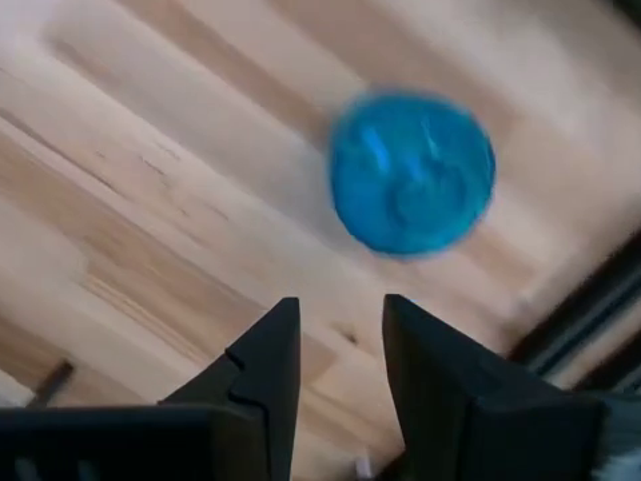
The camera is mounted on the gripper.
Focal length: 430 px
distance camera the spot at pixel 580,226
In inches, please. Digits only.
10.4
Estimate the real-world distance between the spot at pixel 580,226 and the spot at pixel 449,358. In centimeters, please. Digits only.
23.7
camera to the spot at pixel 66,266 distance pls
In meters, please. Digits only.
0.272
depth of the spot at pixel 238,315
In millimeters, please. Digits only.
286
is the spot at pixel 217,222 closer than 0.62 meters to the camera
Yes.
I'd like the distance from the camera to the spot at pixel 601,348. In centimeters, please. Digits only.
29.1
